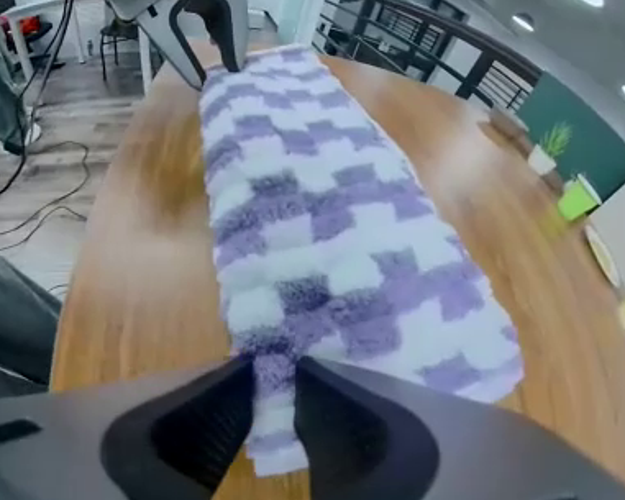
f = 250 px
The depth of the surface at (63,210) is 121 centimeters.
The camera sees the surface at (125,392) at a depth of 6 centimeters.
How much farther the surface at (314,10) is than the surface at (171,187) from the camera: 236 centimeters.
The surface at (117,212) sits 16 centimeters from the camera.
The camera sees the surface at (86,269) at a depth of 13 centimeters.
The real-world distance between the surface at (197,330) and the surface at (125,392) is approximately 8 centimeters.
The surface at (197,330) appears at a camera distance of 14 centimeters.
